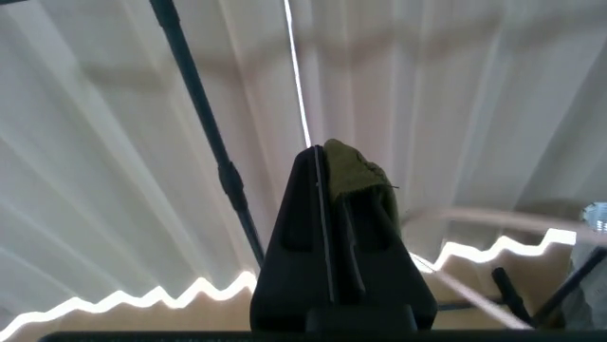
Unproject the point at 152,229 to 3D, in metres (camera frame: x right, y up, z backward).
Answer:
(-0.405, -0.163, -0.833)

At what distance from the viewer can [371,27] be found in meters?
0.51

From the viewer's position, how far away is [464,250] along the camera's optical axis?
101.9 cm

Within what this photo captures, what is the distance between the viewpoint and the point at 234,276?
3.476ft

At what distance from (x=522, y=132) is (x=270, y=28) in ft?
1.96

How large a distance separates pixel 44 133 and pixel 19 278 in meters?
0.66

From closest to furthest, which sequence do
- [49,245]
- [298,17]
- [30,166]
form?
[298,17]
[30,166]
[49,245]

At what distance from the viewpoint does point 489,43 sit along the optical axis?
0.54 meters

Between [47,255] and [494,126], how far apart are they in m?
1.21

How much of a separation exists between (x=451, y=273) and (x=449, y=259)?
0.05m

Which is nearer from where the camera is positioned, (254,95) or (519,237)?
(254,95)

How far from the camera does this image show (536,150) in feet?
2.42

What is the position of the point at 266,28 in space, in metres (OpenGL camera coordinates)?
(-0.057, 0.223, -0.492)

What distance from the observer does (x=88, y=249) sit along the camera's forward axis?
870mm

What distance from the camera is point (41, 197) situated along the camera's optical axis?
708 millimetres

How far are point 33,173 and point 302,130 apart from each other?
585 mm

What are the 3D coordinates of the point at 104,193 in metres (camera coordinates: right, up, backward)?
(-0.463, -0.057, -0.721)

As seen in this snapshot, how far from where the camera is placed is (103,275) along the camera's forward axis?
0.99 m

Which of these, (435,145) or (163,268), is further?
(163,268)

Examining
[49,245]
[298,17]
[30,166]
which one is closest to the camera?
[298,17]

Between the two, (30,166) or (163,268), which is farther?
(163,268)

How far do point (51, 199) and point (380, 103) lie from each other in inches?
30.60

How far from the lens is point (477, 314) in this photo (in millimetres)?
1014
